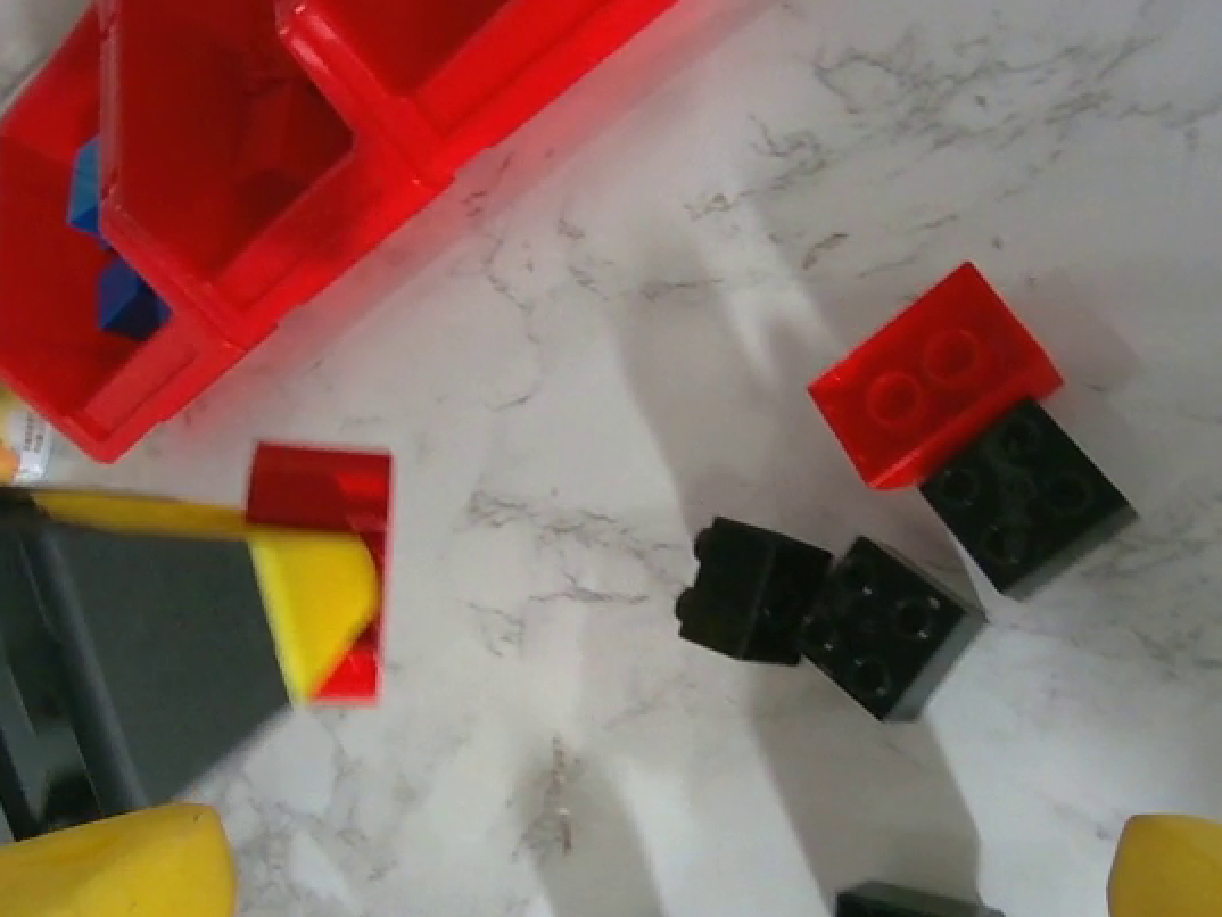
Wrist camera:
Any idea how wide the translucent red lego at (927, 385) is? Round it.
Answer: 5 centimeters
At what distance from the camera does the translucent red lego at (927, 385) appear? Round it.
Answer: 21 centimeters
